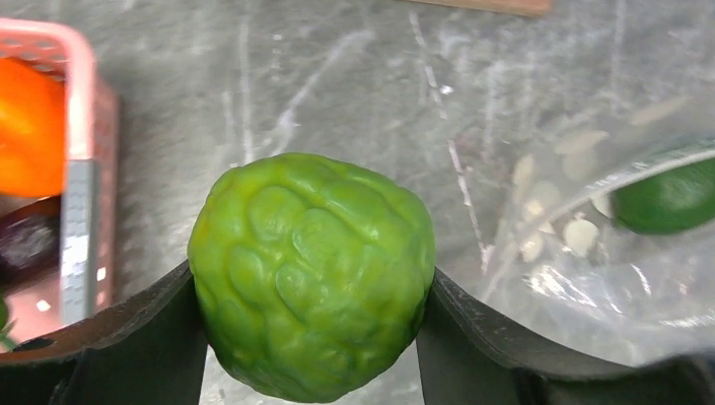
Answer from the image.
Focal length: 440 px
farthest of the spot at (160, 85) and the spot at (496, 396)	The spot at (160, 85).
the spot at (572, 230) z-depth	0.346 metres.
the spot at (564, 217) camera range	0.345 metres.
camera range to the spot at (134, 326)	0.083 metres.
